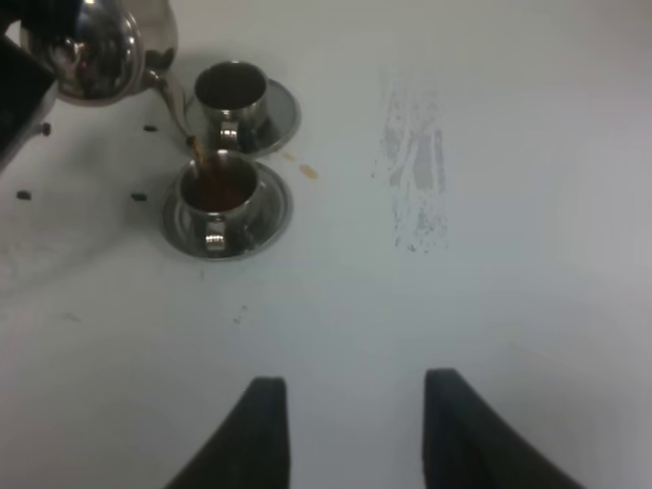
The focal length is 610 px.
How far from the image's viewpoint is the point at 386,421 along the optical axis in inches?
13.99

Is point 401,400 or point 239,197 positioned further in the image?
point 239,197

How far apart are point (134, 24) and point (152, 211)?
0.472ft

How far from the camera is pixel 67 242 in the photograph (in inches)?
16.98

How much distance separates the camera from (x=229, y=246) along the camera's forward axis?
41.5 centimetres

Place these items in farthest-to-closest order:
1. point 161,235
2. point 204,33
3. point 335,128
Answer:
point 204,33 → point 335,128 → point 161,235

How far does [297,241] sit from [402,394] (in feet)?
0.42

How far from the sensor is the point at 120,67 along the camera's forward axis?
1.136 feet

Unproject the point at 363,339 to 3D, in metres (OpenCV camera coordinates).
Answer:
(0.025, 0.057, 0.383)

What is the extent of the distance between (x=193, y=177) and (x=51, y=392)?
0.17 metres

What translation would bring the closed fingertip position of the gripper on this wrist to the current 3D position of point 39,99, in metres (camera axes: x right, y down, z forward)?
(-0.133, -0.098, 0.160)

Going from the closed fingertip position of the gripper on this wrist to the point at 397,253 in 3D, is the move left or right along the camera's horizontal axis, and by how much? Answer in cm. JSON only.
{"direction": "right", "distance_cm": 4.6}

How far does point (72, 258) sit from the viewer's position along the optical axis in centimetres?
42.5

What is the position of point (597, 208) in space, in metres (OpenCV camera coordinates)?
(0.192, -0.028, 0.434)

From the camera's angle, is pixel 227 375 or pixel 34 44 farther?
pixel 227 375

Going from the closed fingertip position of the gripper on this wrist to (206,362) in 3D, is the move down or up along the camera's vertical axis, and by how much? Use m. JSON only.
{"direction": "down", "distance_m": 0.040}

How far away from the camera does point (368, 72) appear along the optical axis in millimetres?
524

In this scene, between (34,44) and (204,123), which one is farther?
(204,123)

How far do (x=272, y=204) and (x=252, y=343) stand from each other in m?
0.10

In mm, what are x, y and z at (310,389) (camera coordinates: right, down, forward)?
(-8, 84, 367)

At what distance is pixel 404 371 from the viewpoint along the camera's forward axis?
37.1 cm

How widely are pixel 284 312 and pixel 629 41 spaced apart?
0.39 metres

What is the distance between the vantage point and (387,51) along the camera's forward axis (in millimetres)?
538

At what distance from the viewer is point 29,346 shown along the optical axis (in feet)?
1.27

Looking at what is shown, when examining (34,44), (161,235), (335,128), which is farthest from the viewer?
(335,128)

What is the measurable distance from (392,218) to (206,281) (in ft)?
0.45

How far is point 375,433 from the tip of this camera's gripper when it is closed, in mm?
245
